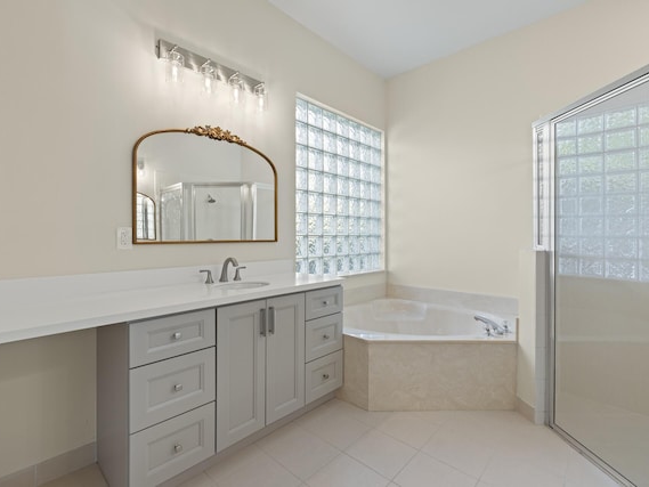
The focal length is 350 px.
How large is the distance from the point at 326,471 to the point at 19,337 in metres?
1.37

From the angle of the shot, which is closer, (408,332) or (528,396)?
(528,396)

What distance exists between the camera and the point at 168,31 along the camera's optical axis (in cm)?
191

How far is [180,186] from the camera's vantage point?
1985 mm

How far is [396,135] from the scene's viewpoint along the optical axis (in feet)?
11.5

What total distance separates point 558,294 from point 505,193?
1.04m

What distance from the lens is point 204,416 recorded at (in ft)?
4.97

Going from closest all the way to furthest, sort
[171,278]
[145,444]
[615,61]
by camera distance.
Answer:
[145,444] → [171,278] → [615,61]

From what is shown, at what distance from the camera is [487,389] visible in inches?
89.3

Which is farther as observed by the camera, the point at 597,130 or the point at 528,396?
the point at 528,396

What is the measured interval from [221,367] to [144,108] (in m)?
1.39

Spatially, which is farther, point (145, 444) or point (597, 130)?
point (597, 130)

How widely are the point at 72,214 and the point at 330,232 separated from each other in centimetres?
192

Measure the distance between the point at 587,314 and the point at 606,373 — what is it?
0.95 ft

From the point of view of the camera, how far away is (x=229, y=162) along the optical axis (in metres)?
2.23

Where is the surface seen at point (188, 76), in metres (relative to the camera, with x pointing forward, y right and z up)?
(2.01, -0.79, 0.97)

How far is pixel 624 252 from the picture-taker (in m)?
1.67

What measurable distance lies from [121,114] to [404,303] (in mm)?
2691

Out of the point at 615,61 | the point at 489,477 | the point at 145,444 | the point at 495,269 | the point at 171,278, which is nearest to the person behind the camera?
the point at 145,444

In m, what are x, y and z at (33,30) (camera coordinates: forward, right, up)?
(1.45, -1.25, 0.91)

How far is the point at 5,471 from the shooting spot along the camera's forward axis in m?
1.40

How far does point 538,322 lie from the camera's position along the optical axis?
6.97 feet

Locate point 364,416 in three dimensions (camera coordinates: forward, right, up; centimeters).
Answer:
(215, 24, -106)
